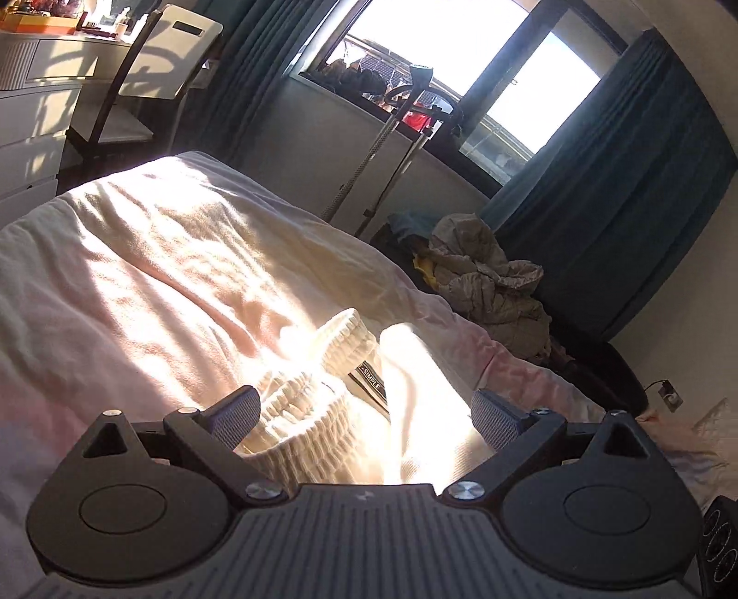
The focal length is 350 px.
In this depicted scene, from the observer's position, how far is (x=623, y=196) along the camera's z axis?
1.372 metres

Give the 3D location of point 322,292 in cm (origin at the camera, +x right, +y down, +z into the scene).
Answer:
(-5.6, -2.1, 45.4)

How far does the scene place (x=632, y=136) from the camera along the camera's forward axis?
4.007 feet

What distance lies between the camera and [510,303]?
1269 mm

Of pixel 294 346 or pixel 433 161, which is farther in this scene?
pixel 433 161

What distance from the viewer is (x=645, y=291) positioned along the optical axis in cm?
162.4

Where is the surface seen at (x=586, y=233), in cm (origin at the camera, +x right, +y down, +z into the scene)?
(115.9, -39.4, 151.2)

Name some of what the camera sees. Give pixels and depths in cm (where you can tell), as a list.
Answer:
- bed [139, 286]: 26.7 cm
- black lettered band [369, 376]

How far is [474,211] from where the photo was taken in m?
1.634

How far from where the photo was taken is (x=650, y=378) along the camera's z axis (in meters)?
1.400

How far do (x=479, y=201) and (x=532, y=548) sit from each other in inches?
69.17

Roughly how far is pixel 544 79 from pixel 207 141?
5.886ft

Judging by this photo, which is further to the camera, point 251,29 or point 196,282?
point 251,29

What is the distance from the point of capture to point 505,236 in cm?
156.6

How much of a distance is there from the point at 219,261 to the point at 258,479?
33.5 centimetres

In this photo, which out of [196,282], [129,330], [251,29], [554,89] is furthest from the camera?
[554,89]

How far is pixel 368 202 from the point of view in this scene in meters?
1.613

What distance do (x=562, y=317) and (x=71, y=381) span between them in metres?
2.104
